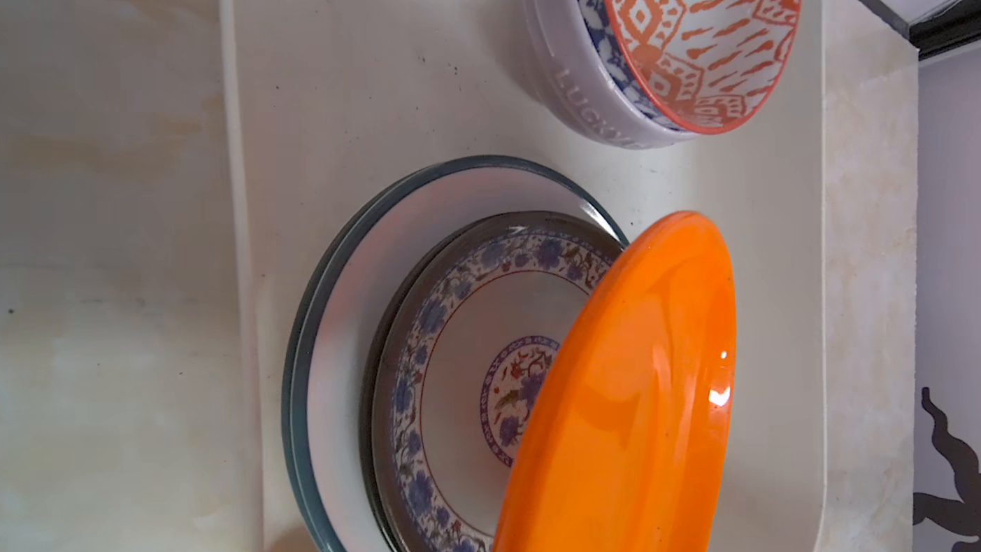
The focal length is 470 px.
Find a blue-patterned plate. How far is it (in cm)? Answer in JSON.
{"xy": [493, 301], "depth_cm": 18.9}
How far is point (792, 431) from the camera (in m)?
0.246
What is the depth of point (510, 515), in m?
0.082
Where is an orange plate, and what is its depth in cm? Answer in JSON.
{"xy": [619, 464], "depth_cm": 16.6}
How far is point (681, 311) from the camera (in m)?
0.167
